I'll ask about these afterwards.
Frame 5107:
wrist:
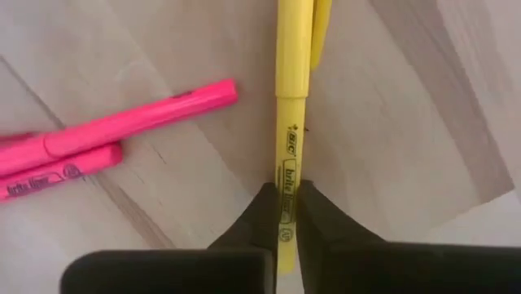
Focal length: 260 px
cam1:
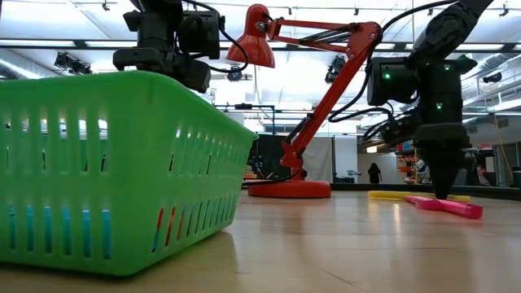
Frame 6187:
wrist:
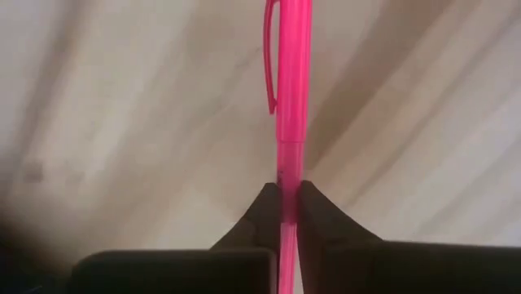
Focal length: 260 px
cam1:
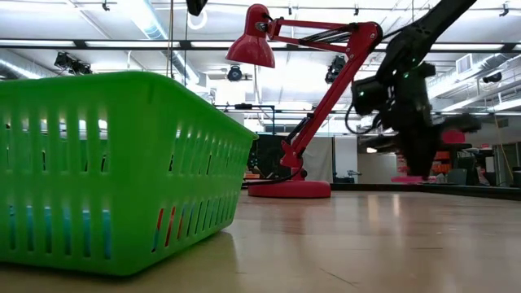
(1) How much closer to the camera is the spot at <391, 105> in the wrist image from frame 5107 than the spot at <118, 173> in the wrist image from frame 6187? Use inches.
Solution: 2.2 in
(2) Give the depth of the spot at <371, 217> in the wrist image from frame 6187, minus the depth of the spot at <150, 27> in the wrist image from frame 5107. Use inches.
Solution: 2.0 in
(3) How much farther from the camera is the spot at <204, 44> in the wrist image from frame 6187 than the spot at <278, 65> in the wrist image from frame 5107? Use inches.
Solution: 1.6 in
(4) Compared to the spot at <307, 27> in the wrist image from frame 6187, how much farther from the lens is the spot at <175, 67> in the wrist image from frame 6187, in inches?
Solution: 1.6 in
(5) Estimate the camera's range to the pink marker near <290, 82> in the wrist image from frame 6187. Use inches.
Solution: 3.6 in
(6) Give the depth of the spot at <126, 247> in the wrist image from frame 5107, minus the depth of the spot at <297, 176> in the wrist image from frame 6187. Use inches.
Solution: 0.9 in
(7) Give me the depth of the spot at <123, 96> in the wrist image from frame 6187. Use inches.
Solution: 5.3 in
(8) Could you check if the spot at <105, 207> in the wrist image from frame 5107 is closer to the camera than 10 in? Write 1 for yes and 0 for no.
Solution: 1
